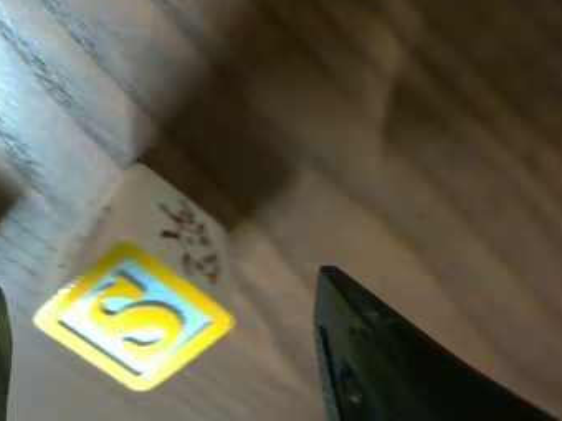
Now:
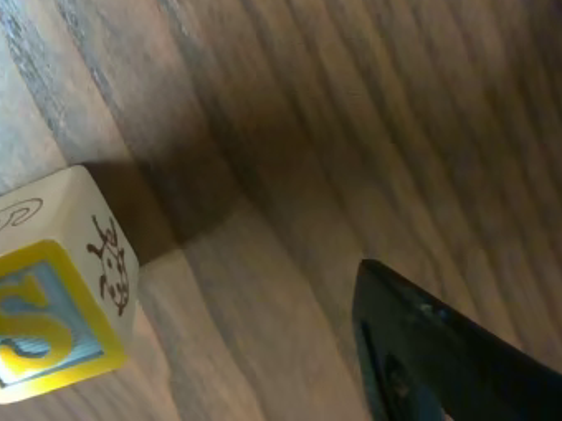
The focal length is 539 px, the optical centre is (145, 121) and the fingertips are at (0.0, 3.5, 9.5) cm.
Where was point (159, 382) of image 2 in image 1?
[264, 342]
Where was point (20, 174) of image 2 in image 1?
[84, 189]
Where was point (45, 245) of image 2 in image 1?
[120, 247]
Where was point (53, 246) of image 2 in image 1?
[127, 246]
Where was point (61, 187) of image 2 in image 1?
[122, 190]
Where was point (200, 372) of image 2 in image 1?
[300, 325]
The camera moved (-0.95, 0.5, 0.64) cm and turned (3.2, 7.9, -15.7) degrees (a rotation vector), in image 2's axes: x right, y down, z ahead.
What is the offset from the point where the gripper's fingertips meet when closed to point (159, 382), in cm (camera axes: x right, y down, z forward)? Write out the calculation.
In image 1: (264, 342)
Lens distortion: small
Corrected for the turn = (264, 342) rotated by (-3.2, -7.9, 15.7) degrees = (122, 389)
Disparity in x = 122 − 159 = -37 px
Pixels from centre = 122 − 145 = -23 px
Depth = (focal length × move right − pixels from centre × move ahead) / disparity = (539 × (-0.95) − (-23) × 0.64) / (-37) = (-512.05 − (-14.72)) / (-37) = -497.33 / (-37) = 13.4 cm
Right of the camera = (x − centre x) × depth / focal length = (159 − 145) × 13.4 / 539 = 0.3 cm
Down from the camera = (y − centre y) × depth / focal length = (382 − 121) × 13.4 / 539 = 6.5 cm
From the fingertips = (right, down, depth) − fingertips = (0.3, 6.5, 13.4) − (0.0, 3.5, 9.5) = (0.3, 3.0, 3.9) cm
Between the fingers? no
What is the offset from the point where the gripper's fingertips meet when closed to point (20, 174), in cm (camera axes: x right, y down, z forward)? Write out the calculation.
In image 1: (84, 189)
Lens distortion: small
Corrected for the turn = (84, 189) rotated by (-3.2, -7.9, 15.7) degrees = (-14, 192)
Disparity in x = -14 − 20 = -34 px
Pixels from centre = -14 − 145 = -159 px
Depth = (focal length × move right − pixels from centre × move ahead) / disparity = (539 × (-0.95) − (-159) × 0.64) / (-34) = (-512.05 − (-101.76)) / (-34) = -410.29 / (-34) = 12.1 cm
Right of the camera = (x − centre x) × depth / focal length = (20 − 145) × 12.1 / 539 = -2.8 cm
Down from the camera = (y − centre y) × depth / focal length = (174 − 121) × 12.1 / 539 = 1.2 cm
From the fingertips = (right, down, depth) − fingertips = (-2.8, 1.2, 12.1) − (0.0, 3.5, 9.5) = (-2.8, -2.3, 2.6) cm
Between the fingers? no
